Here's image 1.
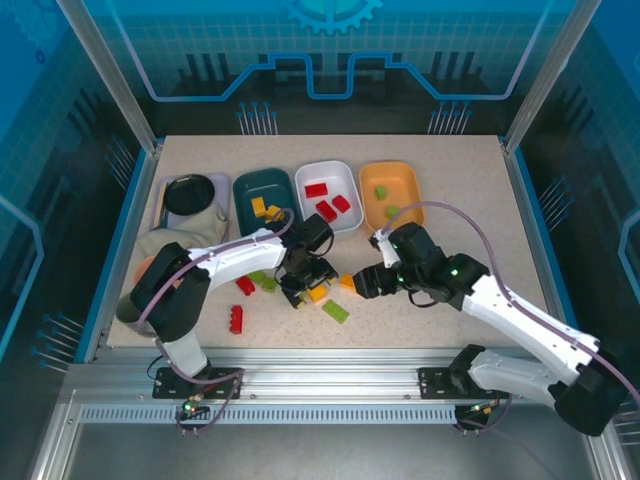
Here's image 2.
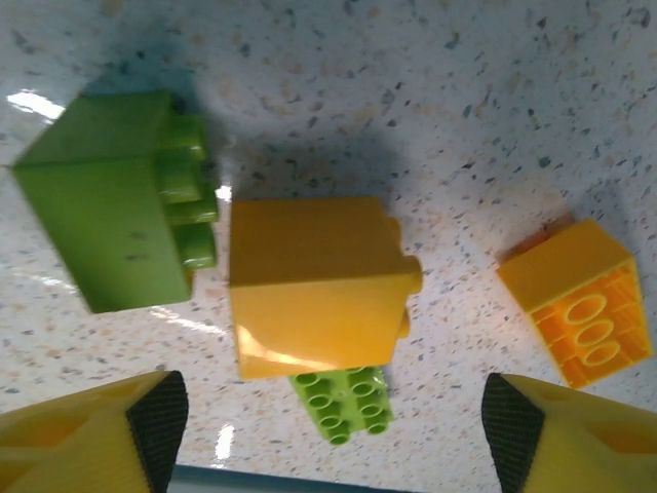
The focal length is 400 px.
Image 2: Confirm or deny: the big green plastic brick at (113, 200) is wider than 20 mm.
Yes.
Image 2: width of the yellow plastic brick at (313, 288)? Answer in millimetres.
40 mm.
